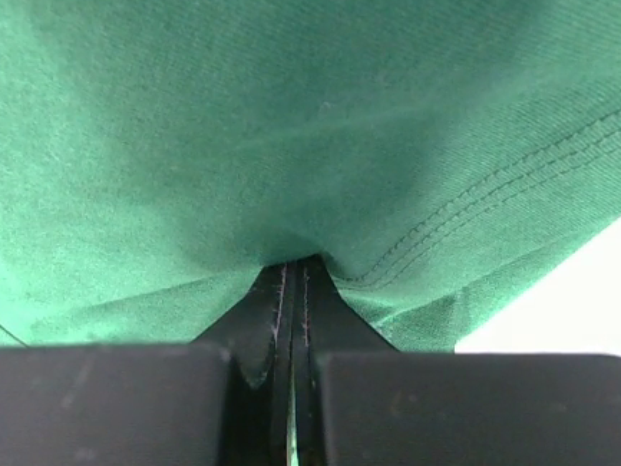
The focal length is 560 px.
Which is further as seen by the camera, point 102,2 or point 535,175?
point 535,175

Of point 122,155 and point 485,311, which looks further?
point 485,311

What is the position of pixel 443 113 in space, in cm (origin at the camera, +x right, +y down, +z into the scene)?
(2.4, -2.1, 9.9)

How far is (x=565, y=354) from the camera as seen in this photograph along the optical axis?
0.117 feet

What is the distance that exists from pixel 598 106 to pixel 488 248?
0.136 ft

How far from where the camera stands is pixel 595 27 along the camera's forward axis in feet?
0.27

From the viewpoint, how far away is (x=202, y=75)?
0.09 meters

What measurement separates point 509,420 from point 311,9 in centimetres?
6.4

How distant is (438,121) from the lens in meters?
0.10

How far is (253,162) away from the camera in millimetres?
106

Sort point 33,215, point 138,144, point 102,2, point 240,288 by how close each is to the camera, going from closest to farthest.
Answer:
point 102,2 < point 138,144 < point 33,215 < point 240,288

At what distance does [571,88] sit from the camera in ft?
0.30

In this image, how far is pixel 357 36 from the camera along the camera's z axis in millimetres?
83

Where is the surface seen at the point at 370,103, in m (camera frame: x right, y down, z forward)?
(0.010, -0.022, 0.095)

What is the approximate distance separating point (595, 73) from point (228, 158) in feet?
0.21

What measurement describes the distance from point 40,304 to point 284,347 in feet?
0.33

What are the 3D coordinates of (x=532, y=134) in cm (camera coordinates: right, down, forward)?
(4.1, -1.8, 10.3)

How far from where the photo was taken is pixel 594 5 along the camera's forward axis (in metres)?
0.08

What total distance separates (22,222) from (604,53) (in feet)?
0.40

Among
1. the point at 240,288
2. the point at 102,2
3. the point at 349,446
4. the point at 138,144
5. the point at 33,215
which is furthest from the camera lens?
the point at 240,288

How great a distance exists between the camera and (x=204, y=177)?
0.356 ft

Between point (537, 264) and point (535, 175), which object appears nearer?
point (535, 175)
